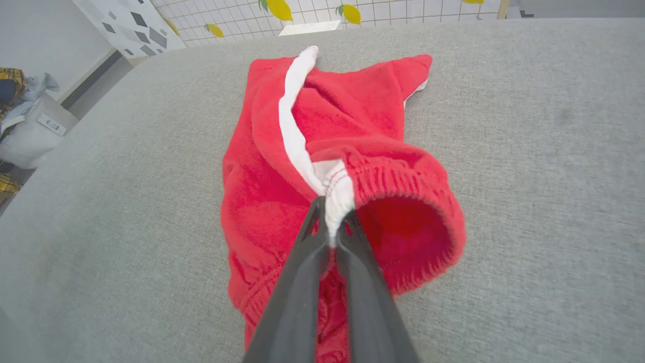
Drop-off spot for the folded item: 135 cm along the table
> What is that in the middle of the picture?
It is a crumpled piece of red fabric with white edging, perhaps a garment.
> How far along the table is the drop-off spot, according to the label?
135 cm
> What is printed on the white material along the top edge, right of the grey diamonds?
Yellow lemons and thin grid lines
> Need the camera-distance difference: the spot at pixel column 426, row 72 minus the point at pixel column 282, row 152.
0.053 m farther.
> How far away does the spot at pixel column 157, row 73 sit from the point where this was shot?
It's about 0.441 m away.
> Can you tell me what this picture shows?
A gripper is over a bunched-up red piece of fabric with white trim on a grey surface, with a few other things around the edges.
